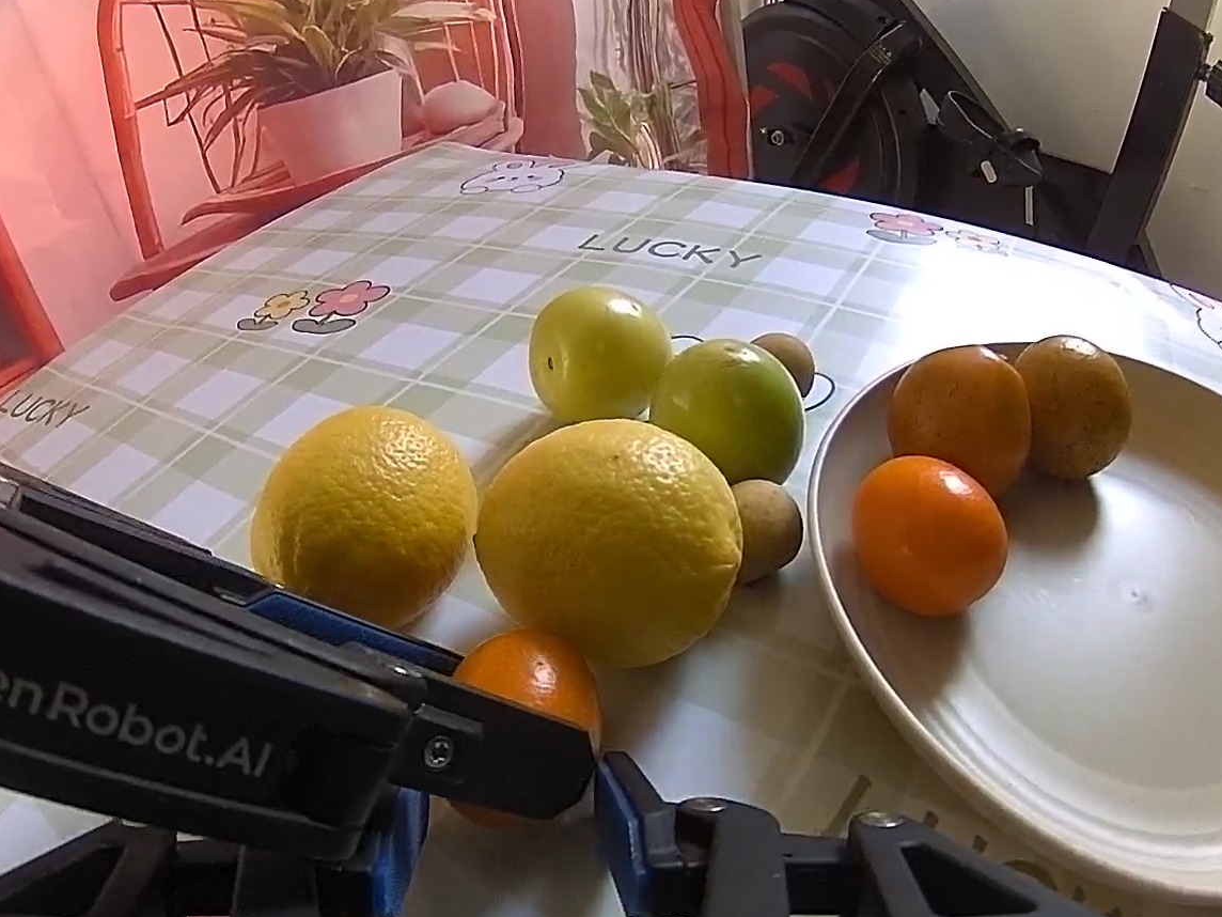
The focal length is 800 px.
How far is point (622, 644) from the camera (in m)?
0.17
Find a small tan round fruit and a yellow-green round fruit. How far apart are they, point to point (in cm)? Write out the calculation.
Small tan round fruit: at (1077, 387), depth ~ 17.5 cm
Yellow-green round fruit: at (608, 537), depth ~ 15.9 cm
Difference in the image plane ~ 14.5 cm
Depth difference = 17.5 - 15.9 = 1.6 cm
Distance = sqrt(difference in the image plane**2 + depth difference**2) = sqrt(14.5**2 + 1.6**2) = 14.6 cm
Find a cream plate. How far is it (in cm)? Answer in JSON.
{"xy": [1154, 686], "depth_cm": 14.5}
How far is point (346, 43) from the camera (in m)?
0.59
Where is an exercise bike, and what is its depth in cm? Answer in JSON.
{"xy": [863, 102], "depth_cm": 88.7}
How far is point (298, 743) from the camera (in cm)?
7.4
